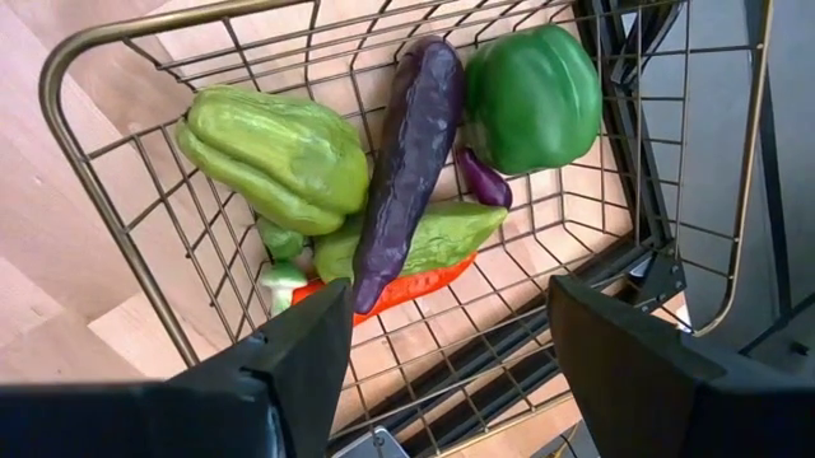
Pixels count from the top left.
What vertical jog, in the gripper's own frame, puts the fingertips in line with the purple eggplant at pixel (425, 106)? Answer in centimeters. You'd move 3.8 centimeters up.
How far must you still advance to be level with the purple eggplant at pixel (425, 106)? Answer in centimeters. Roughly 14.5 centimeters.
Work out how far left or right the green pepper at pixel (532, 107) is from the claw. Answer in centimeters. From here, 5.8 centimeters right.
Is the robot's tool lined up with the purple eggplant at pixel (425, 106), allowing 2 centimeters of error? no
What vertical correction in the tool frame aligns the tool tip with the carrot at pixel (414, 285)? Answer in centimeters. Move 8.6 centimeters down.
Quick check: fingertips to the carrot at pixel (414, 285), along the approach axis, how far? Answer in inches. The carrot at pixel (414, 285): 6.5 inches.
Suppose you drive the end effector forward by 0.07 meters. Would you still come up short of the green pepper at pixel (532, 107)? yes
